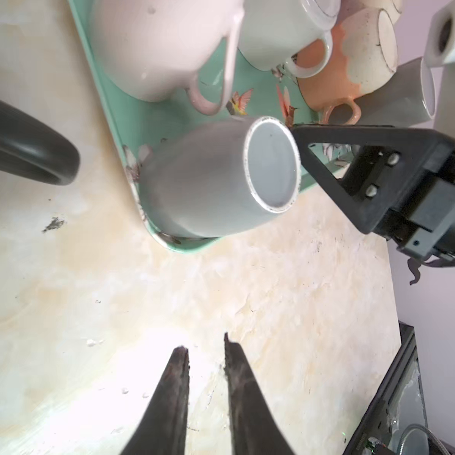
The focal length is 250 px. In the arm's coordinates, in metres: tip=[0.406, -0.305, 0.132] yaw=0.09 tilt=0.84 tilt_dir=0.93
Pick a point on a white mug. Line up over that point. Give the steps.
White mug: pixel (154, 40)
Where the gripper would land: (107, 307)
Error right in the picture ≈ 0.000 m
Error up in the picture ≈ 0.155 m
Picture right, in the arm's axes = (cos(yaw), sin(yaw)) = (cos(0.09), sin(0.09)) = (0.996, 0.090)
Picture up, in the arm's axes = (-sin(yaw), cos(yaw)) = (-0.090, 0.996)
Move = error right * picture right + error up * picture up = 0.000 * (0.996, 0.090) + 0.155 * (-0.090, 0.996) = (-0.014, 0.154) m
New position = tip + move = (0.406, -0.305) + (-0.014, 0.154) = (0.392, -0.151) m
Distance to move = sqrt((-0.014)^2 + 0.154^2) = 0.155 m
Lined up to begin with (within 0.02 m)? 0.155 >= 0.02, so no
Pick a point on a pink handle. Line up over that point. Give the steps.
Pink handle: pixel (205, 106)
Where the gripper would land: (107, 307)
Error right in the picture ≈ 0.064 m
Error up in the picture ≈ 0.152 m
Picture right, in the arm's axes = (cos(yaw), sin(yaw)) = (cos(0.09), sin(0.09)) = (0.996, 0.090)
Picture up, in the arm's axes = (-sin(yaw), cos(yaw)) = (-0.090, 0.996)
Move = error right * picture right + error up * picture up = 0.064 * (0.996, 0.090) + 0.152 * (-0.090, 0.996) = (0.050, 0.157) m
New position = tip + move = (0.406, -0.305) + (0.050, 0.157) = (0.456, -0.148) m
Distance to move = sqrt(0.050^2 + 0.157^2) = 0.165 m
Lined up to begin with (within 0.02 m)? 0.165 >= 0.02, so no
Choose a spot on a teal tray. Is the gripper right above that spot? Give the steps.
Teal tray: pixel (141, 122)
Where the gripper would land: (107, 307)
Error right in the picture ≈ 0.019 m
Error up in the picture ≈ 0.137 m
Picture right, in the arm's axes = (cos(yaw), sin(yaw)) = (cos(0.09), sin(0.09)) = (0.996, 0.090)
Picture up, in the arm's axes = (-sin(yaw), cos(yaw)) = (-0.090, 0.996)
Move = error right * picture right + error up * picture up = 0.019 * (0.996, 0.090) + 0.137 * (-0.090, 0.996) = (0.007, 0.138) m
New position = tip + move = (0.406, -0.305) + (0.007, 0.138) = (0.413, -0.167) m
Distance to move = sqrt(0.007^2 + 0.138^2) = 0.138 m
Lined up (within 0.02 m)? 0.138 >= 0.02, so no
